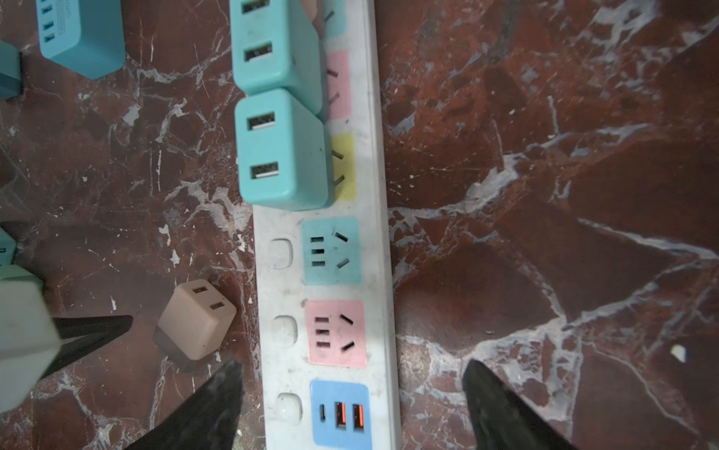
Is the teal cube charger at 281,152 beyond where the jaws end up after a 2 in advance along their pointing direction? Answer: nope
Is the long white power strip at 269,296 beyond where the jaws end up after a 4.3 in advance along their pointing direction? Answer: nope
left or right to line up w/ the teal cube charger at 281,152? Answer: left
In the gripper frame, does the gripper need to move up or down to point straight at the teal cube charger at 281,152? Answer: up
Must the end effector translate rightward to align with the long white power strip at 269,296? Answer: nope
